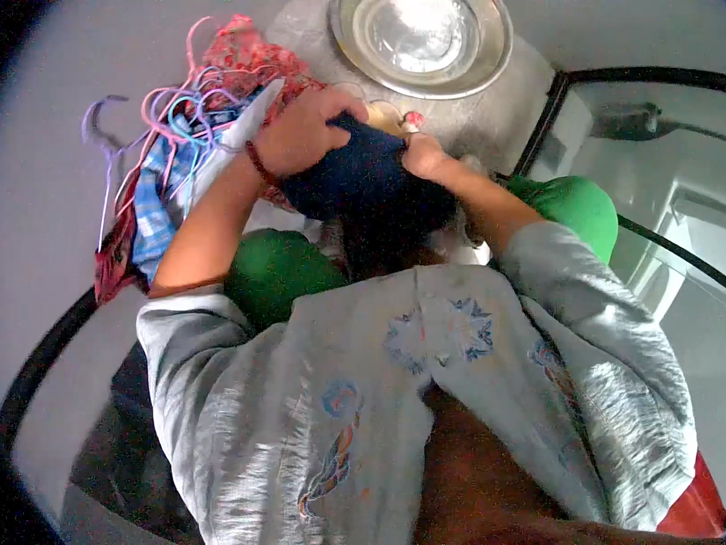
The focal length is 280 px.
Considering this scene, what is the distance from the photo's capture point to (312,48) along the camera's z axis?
0.481 meters

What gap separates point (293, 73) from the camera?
17.01 inches

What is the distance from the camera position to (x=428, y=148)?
0.359 metres

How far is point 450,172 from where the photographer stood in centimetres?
33.3

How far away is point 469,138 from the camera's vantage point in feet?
1.962

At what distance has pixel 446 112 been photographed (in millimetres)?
570

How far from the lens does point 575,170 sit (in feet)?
2.006
